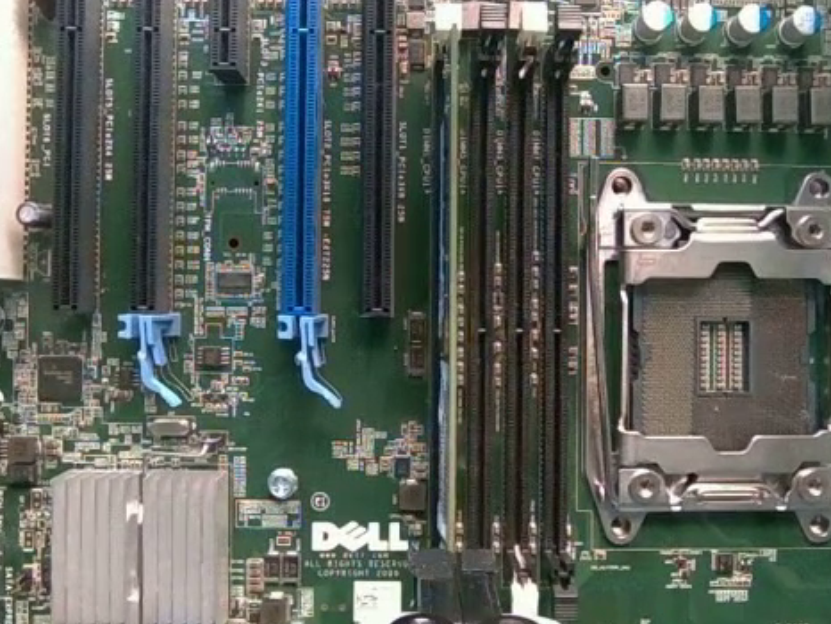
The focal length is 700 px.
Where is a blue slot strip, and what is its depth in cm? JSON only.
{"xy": [304, 323], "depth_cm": 18.4}
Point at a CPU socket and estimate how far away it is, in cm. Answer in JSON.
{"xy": [724, 353], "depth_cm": 19.4}
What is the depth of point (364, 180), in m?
0.191
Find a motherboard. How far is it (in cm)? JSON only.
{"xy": [346, 220], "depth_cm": 19.6}
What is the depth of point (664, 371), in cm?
19.4
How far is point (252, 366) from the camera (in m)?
0.195
